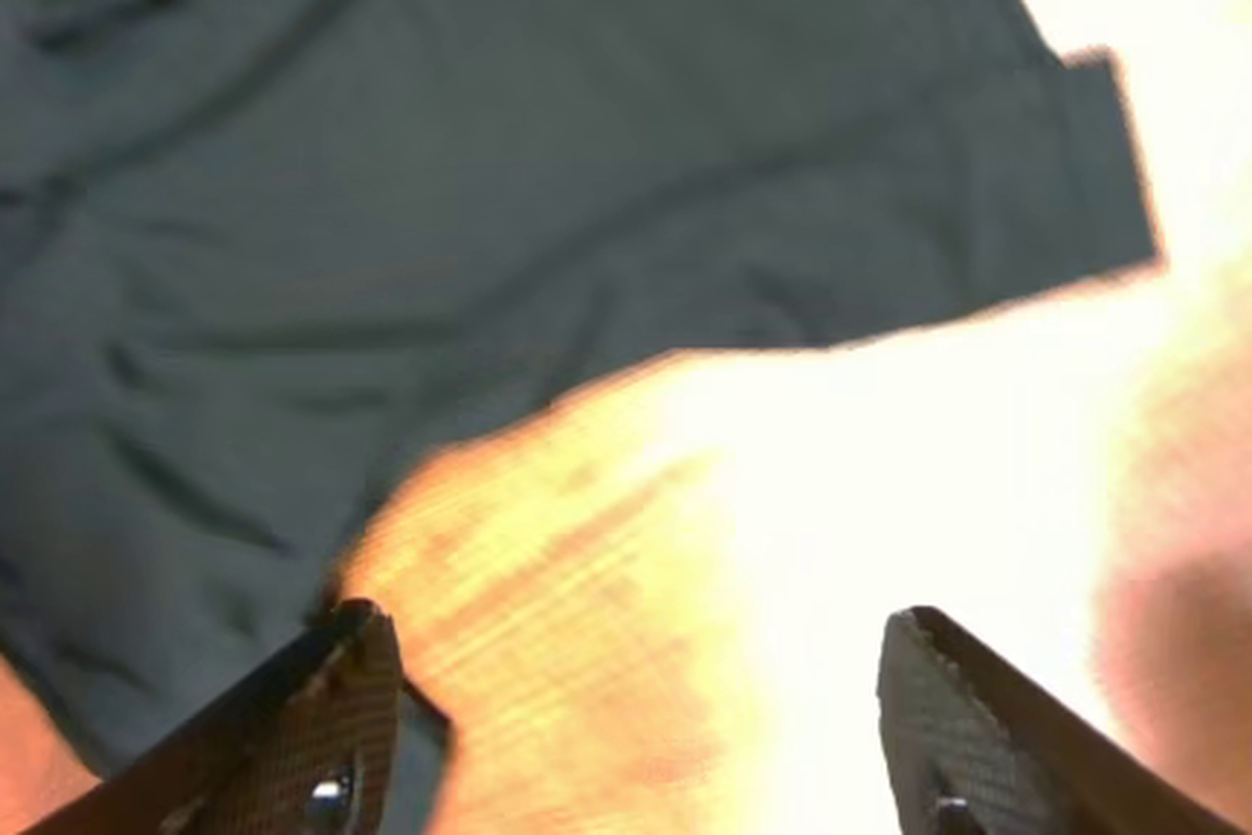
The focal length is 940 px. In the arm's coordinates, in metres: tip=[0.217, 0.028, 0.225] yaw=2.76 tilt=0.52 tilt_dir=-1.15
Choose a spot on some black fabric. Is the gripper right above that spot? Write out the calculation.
Black fabric: at (581, 91)
Spot straight below the gripper: (907, 366)
Gap right in the picture ≈ -0.121 m
Gap up in the picture ≈ 0.096 m
Picture right, in the arm's axes = (cos(yaw), sin(yaw)) = (cos(2.76), sin(2.76)) = (-0.928, 0.372)
Picture up, in the arm's axes = (-sin(yaw), cos(yaw)) = (-0.372, -0.928)
Move = gap right × picture right + gap up × picture up = -0.121 × (-0.928, 0.372) + 0.096 × (-0.372, -0.928) = (0.077, -0.134) m
Target = tip + move = (0.217, 0.028) + (0.077, -0.134) = (0.294, -0.106) m
Length of the move = √(0.077² + (-0.134)²) = 0.155 m
Lined up (within 0.02 m)? 0.155 ≥ 0.02, so no
